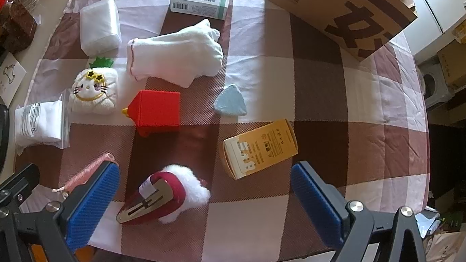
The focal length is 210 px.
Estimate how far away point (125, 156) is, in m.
0.25
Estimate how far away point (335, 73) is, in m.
0.31
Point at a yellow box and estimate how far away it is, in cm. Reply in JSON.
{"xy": [252, 151], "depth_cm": 21.8}
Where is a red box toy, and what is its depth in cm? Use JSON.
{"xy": [154, 111], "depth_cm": 22.1}
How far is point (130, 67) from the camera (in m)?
0.26
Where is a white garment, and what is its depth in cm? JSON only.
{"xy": [178, 57], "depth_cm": 25.9}
